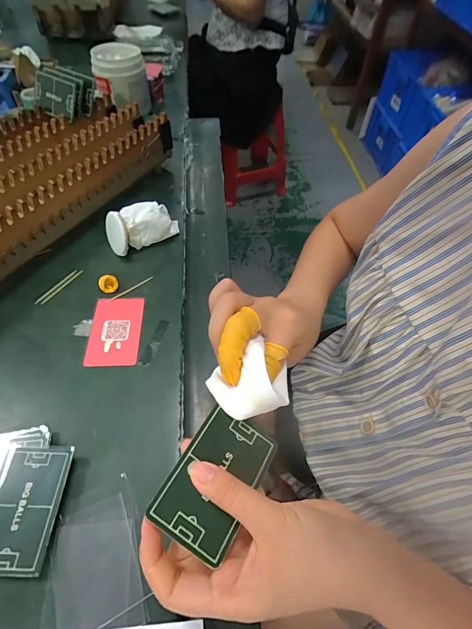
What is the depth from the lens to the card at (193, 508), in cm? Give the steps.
Edge pixels: (255, 428), (178, 544)
Physical span parallel to the image plane ≈ 9.0 cm
Span in the image = √((255 − 178)² + (544 − 428)²) = 139 px
Focal length ≈ 340 px
Depth = focal length × physical span / span in the image = 340 × 9.0 / 139 = 22.0 cm
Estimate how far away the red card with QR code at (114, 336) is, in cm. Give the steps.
Edge pixels: (113, 299), (113, 366)
Physical span parallel to the image plane ≈ 7.4 cm
Span in the image = 366 − 299 = 67 px
Depth = focal length × physical span / span in the image = 340 × 7.4 / 67 = 37.6 cm
